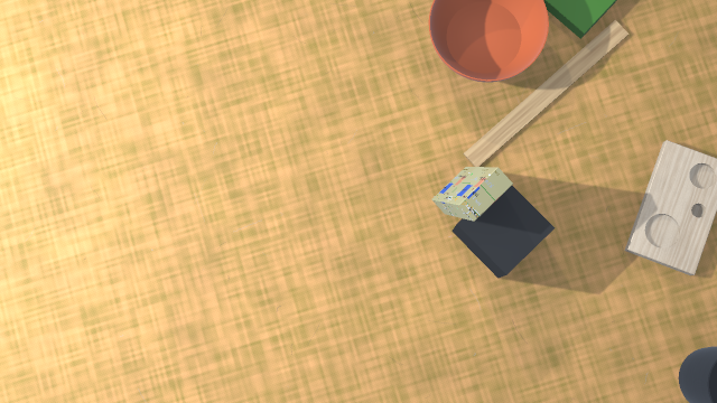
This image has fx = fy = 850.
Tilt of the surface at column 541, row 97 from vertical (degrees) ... 90
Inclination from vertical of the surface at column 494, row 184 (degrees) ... 76
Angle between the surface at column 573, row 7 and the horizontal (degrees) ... 0
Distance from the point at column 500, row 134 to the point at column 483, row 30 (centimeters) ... 9.3
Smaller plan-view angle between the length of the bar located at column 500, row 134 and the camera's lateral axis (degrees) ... 41
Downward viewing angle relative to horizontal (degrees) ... 82
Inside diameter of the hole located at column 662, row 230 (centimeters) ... 2.9
